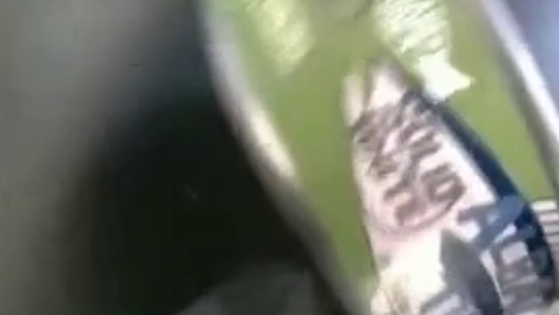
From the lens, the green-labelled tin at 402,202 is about 8 cm away.
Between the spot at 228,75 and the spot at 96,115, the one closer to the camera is the spot at 228,75.
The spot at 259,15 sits 8 cm from the camera.
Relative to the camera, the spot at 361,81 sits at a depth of 8 cm.
